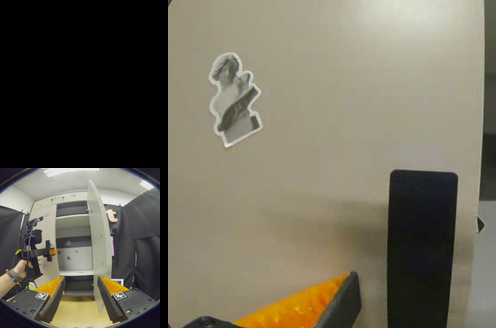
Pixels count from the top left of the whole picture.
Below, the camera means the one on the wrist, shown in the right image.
[request] What's the depth to the black vertical handle at pixel (422, 273) in meters? Number only.
[reply] 0.119
[request] How much further from the camera does the point at (235, 266) appear to be than the point at (443, 314) in meters? Number only.
[reply] 0.050
[request] How far is the point at (437, 3) from me, looking through this camera in meters? Number only.
[reply] 0.145
[request] Please tell me the depth of the point at (437, 58) as seen from the camera. In meters, please. Number only.
[reply] 0.145
